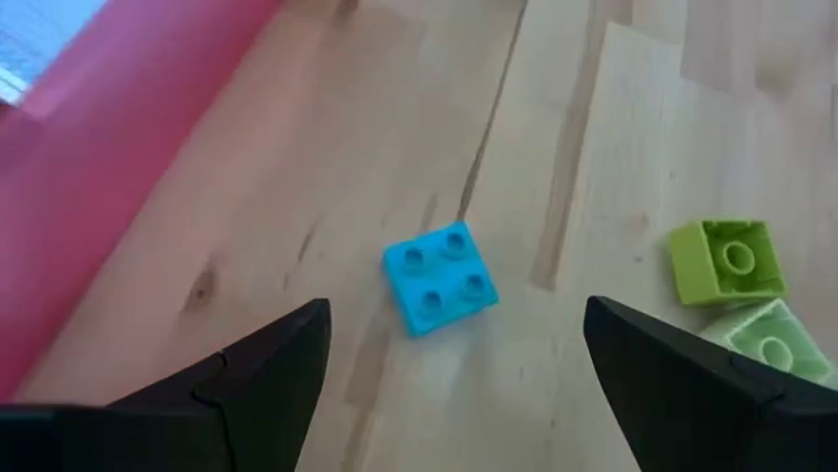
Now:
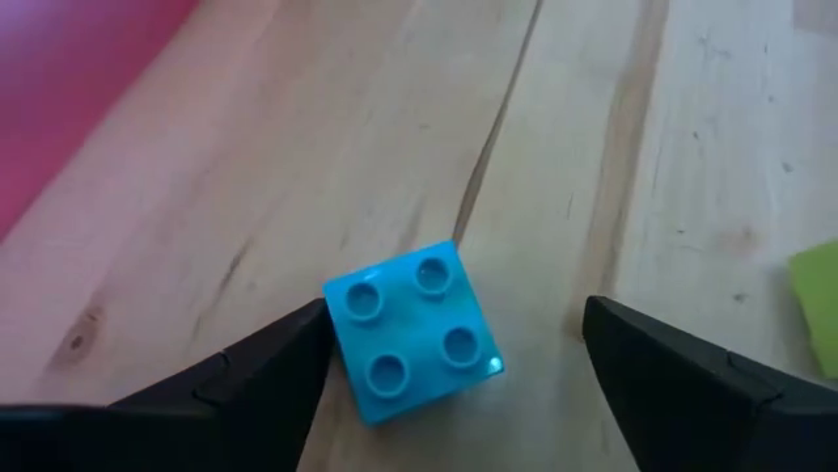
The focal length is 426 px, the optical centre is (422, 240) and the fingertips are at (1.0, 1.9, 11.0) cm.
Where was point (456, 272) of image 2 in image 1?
[468, 242]
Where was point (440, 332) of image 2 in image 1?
[461, 277]
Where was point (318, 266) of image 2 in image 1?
[368, 241]
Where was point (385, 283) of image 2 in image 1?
[426, 248]
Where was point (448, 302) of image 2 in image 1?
[464, 260]
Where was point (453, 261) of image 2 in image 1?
[467, 235]
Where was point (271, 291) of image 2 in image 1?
[337, 258]
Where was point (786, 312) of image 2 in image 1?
[664, 267]
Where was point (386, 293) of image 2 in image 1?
[427, 254]
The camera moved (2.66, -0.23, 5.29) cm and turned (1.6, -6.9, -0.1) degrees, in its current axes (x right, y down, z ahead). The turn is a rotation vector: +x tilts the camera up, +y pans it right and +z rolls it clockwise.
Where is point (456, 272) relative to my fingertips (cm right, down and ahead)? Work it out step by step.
Same point in image 1: (468, 242)
Lens distortion: small
With the camera's turn undone = (468, 242) rotated by (-1.6, 6.9, 0.1) degrees = (521, 254)
Parallax in x = 521 - 456 = 65 px
Pixels from centre = 521 - 422 = 99 px
Depth = (focal length · move right - pixels from centre · move ahead) / parallax = (426 · 2.66 - 99 · 5.29) / 65 = (1133.16 - 523.71) / 65 = 609.45 / 65 = 9.4 cm
Right of the camera = (x - centre x) · depth / focal length = (456 - 422) · 9.4 / 426 = 0.8 cm
Down from the camera = (y - centre y) · depth / focal length = (272 - 240) · 9.4 / 426 = 0.7 cm
From the fingertips = (right, down, depth) - fingertips = (0.8, 0.7, 9.4) - (1.0, 1.9, 11.0) = (-0.2, -1.2, -1.6) cm
Between the fingers? maybe
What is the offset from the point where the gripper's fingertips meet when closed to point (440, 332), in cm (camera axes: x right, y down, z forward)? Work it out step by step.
Same point in image 1: (461, 277)
Lens distortion: small
With the camera's turn undone = (461, 277) rotated by (-1.6, 6.9, 0.1) degrees = (514, 290)
Parallax in x = 514 - 440 = 74 px
Pixels from centre = 514 - 422 = 92 px
Depth = (focal length · move right - pixels from centre · move ahead) / parallax = (426 · 2.66 - 92 · 5.29) / 74 = (1133.16 - 486.68) / 74 = 646.48 / 74 = 8.7 cm
Right of the camera = (x - centre x) · depth / focal length = (440 - 422) · 8.7 / 426 = 0.4 cm
Down from the camera = (y - centre y) · depth / focal length = (332 - 240) · 8.7 / 426 = 1.9 cm
From the fingertips = (right, down, depth) - fingertips = (0.4, 1.9, 8.7) - (1.0, 1.9, 11.0) = (-0.6, 0.0, -2.3) cm
Between the fingers? yes
